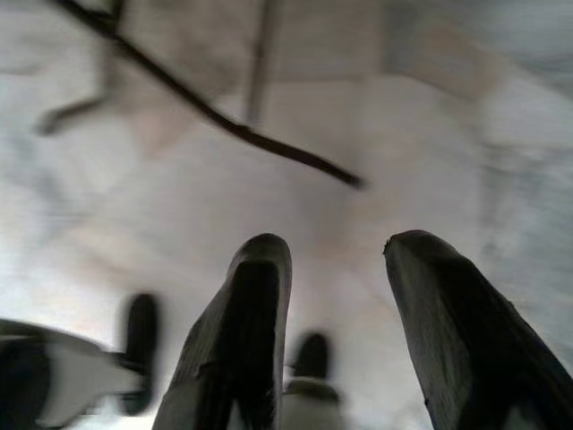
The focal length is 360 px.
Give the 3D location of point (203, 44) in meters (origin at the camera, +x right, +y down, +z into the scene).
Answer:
(-0.185, -0.373, 0.811)

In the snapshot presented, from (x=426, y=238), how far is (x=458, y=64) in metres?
0.868

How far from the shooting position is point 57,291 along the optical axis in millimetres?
710

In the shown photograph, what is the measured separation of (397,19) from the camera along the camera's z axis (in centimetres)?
82.6

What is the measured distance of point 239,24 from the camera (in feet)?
2.689

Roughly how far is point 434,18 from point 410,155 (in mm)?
328

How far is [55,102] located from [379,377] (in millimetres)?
880

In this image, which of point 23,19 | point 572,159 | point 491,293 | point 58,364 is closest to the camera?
point 491,293

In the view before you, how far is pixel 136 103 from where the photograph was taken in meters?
0.792

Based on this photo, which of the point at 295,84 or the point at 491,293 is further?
the point at 295,84

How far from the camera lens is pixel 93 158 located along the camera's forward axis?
2.528ft

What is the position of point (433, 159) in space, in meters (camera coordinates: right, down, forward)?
(0.311, -0.109, 0.764)

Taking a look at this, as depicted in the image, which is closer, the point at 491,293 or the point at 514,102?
the point at 491,293

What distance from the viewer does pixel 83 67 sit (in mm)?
820

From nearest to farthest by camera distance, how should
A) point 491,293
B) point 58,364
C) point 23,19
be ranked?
point 491,293
point 58,364
point 23,19

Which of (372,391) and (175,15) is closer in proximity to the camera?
(372,391)

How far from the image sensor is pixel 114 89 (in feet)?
2.645

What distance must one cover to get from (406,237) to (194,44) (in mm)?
844

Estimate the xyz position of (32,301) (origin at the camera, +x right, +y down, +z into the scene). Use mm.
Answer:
(-498, 178, 711)

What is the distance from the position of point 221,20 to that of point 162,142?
12.45 inches

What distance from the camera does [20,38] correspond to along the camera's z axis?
846 mm

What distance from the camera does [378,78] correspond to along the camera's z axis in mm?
807

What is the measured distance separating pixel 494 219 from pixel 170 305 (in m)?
0.634
